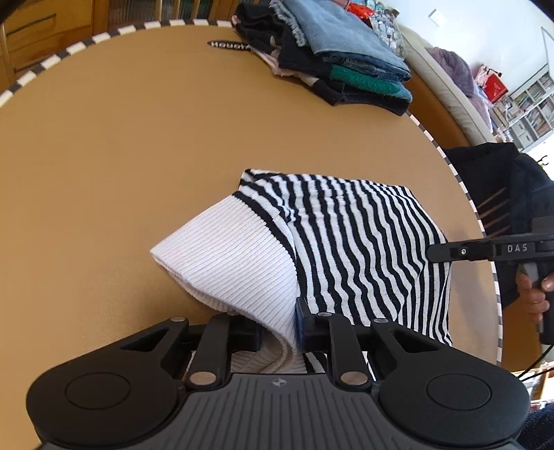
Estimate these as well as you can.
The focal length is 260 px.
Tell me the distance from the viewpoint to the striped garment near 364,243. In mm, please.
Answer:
~219 mm
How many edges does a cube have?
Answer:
A cube has twelve edges.
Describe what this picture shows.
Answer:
A black gripper holds a black-and-white striped piece of fabric over a brown table, with a stack of folded clothes behind it and another gripper reaching in from the right.
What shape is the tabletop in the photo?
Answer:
The tabletop has a rounded, curved edge.
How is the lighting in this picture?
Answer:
Bright and fairly even
